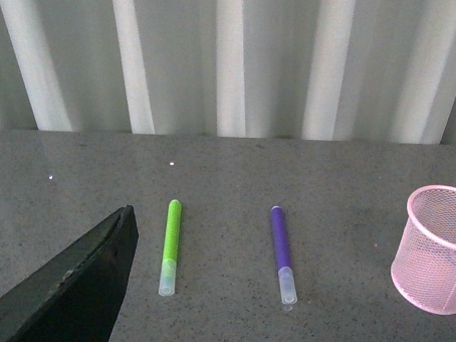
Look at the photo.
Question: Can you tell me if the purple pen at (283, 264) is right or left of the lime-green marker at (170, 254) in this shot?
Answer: Right.

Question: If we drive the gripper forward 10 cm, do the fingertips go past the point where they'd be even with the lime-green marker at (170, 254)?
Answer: No.

